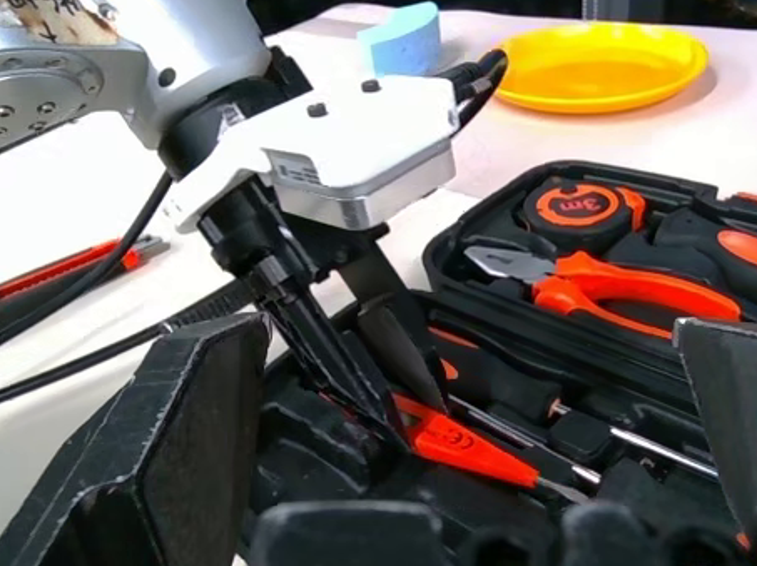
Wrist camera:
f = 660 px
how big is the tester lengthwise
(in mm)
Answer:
52 mm
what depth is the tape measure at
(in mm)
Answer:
341 mm
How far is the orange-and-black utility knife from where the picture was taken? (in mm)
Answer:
372 mm
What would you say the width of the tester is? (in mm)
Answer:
15 mm
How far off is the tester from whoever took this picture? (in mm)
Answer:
237 mm
